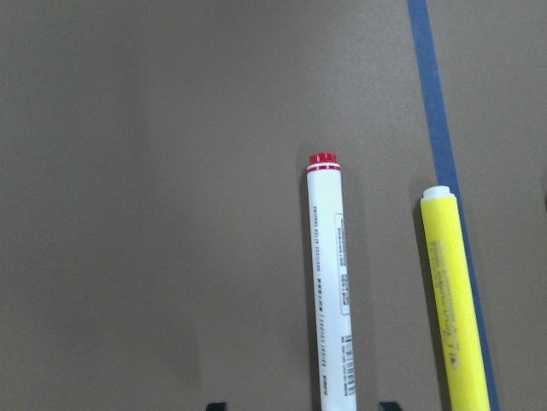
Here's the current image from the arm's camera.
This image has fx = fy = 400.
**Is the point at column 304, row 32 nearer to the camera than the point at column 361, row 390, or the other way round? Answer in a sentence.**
The point at column 361, row 390 is nearer the lens.

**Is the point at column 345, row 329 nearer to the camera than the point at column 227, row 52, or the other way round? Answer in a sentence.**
The point at column 345, row 329 is nearer the lens.

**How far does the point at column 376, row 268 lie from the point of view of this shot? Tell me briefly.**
Roughly 0.188 m.

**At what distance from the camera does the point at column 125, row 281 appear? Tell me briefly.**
Around 0.186 m.

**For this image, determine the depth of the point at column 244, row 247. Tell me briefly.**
Roughly 0.189 m from the viewpoint.

